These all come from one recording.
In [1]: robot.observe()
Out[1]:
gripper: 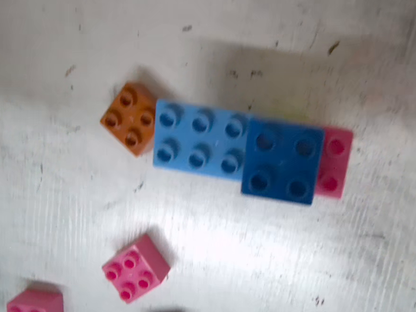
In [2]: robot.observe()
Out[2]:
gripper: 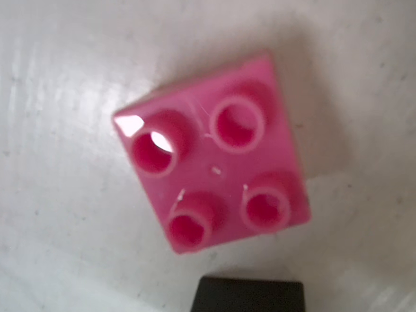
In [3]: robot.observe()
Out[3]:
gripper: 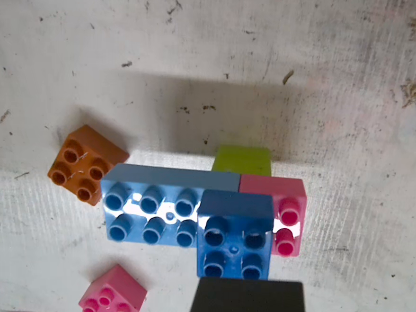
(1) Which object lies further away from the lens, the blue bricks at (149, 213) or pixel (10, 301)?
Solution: Pixel (10, 301)
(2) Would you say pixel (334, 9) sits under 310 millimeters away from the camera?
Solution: Yep
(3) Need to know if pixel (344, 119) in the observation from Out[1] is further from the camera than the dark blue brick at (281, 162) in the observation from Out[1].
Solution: Yep
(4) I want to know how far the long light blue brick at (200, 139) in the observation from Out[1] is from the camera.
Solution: 158 millimeters
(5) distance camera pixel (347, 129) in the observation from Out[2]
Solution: 75 millimeters
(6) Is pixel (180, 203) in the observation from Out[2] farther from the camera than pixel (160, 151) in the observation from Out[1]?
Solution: Nope
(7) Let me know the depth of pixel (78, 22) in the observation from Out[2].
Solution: 77 millimeters
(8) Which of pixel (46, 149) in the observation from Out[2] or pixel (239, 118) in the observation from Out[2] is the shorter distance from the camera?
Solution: Pixel (239, 118) in the observation from Out[2]
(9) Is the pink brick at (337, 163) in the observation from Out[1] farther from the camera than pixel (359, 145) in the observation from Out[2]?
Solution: Yep
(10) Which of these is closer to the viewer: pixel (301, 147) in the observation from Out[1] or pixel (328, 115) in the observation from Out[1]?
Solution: Pixel (301, 147) in the observation from Out[1]
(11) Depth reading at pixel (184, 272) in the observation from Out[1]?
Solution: 237 millimeters
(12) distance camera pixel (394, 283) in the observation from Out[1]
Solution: 204 millimeters
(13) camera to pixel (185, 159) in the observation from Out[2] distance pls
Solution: 68 millimeters
